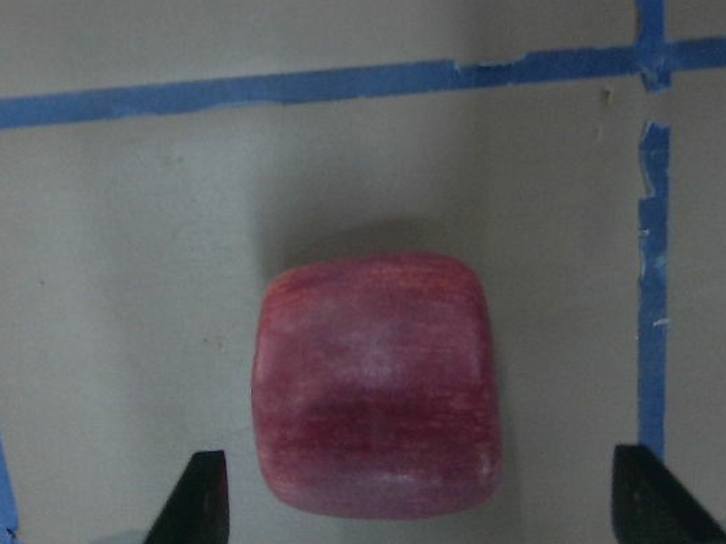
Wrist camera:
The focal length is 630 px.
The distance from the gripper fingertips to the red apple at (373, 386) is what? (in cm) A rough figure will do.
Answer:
Distance from the claw tips to the red apple at (373, 386) is estimated at 2 cm.
